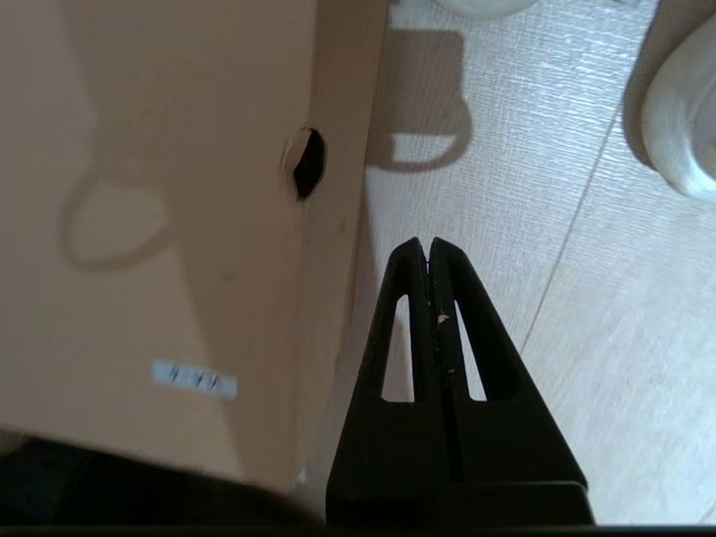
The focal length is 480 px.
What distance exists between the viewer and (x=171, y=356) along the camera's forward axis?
209mm

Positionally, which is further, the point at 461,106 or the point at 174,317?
the point at 461,106

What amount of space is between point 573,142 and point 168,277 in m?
0.23

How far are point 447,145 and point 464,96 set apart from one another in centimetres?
3.1

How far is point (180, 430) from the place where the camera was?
223 millimetres

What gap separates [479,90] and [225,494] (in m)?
0.41

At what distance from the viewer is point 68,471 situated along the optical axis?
0.38 m

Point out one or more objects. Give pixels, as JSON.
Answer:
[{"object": "box", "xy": [93, 224]}]

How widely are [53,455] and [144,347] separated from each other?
0.27 meters

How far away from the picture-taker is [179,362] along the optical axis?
210mm

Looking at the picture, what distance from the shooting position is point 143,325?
204mm

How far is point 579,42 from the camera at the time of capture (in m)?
0.25

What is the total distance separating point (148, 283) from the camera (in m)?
0.20

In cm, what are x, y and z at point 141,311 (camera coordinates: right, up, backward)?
(-8.7, -1.7, -20.0)

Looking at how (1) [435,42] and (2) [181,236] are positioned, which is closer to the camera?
(2) [181,236]

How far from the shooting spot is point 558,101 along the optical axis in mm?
271

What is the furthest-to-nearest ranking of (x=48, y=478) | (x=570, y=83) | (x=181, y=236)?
(x=48, y=478) → (x=570, y=83) → (x=181, y=236)

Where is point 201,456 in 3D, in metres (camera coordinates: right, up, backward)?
(-0.071, -0.086, -0.226)
